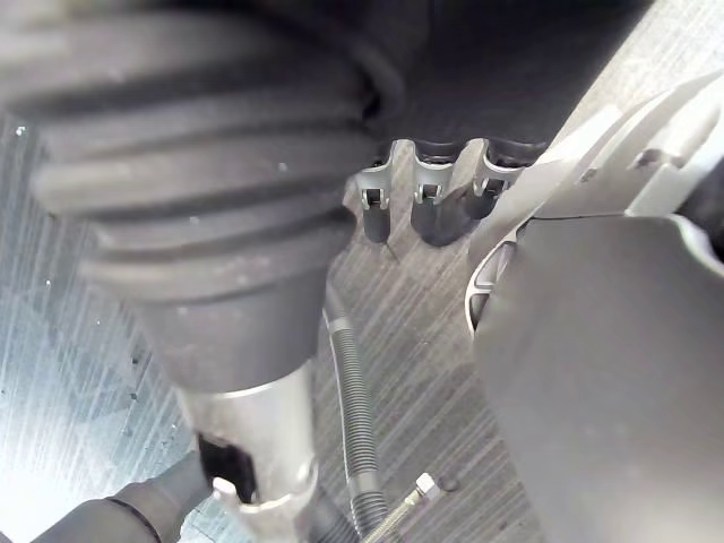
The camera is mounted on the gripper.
**Is the surface at column 643, row 320 nearer the camera than the grey plank floor at column 69, row 341 is?**
yes

**How far away does the surface at column 533, row 242 sit from the point where this was shot, in cm?**
17.8 cm

**what depth is the surface at column 566, row 516 at
(Unit: cm)**
10.0 cm

**which is nearer, the surface at column 541, row 247 or the surface at column 263, row 477**
the surface at column 263, row 477

**Estimate the camera's range to the surface at column 636, row 57. (Unit: cm)**
45.5 cm

**how far is it the surface at column 533, row 242 to the grey plank floor at column 69, row 341
(Unit: cm)**
101.8 cm

**I need the actual distance from the surface at column 566, row 516 to the surface at column 263, row 477, not the on-screen one. (Unit: cm)**
9.1 cm

